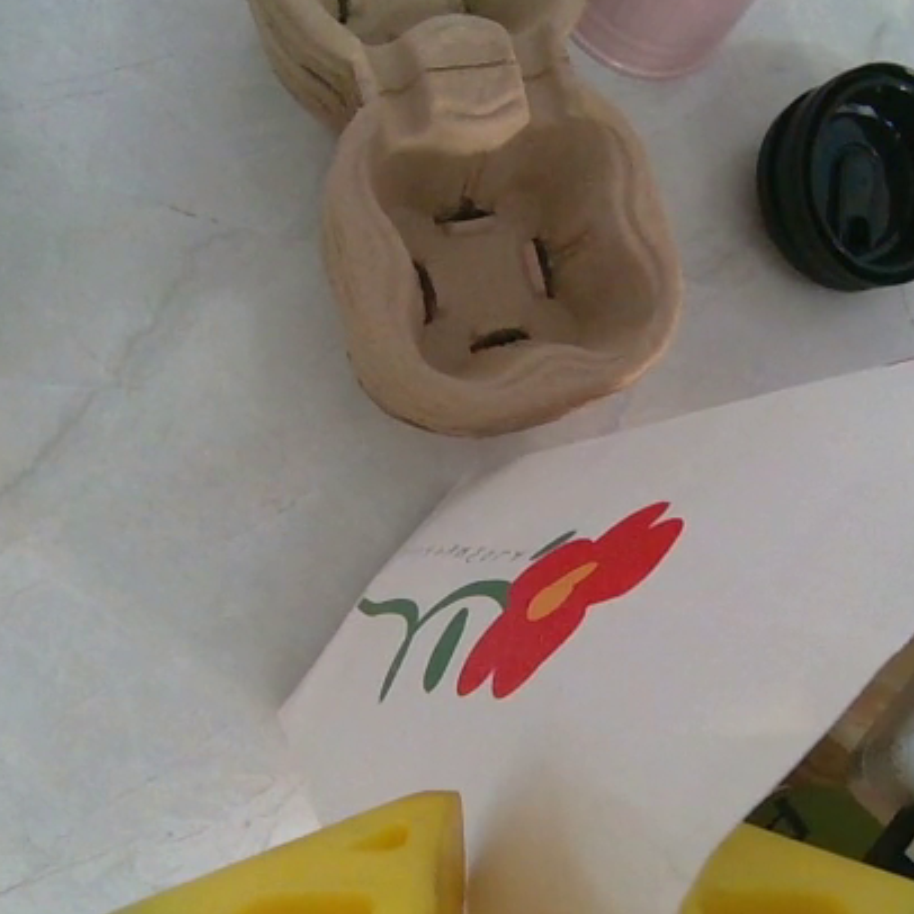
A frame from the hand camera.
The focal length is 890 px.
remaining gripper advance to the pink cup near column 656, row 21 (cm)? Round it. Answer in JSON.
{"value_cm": 34}
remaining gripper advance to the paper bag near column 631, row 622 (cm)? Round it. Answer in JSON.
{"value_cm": 2}
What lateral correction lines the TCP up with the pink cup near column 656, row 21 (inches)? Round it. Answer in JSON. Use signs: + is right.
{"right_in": 2}
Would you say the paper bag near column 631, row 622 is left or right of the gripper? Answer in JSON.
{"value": "right"}
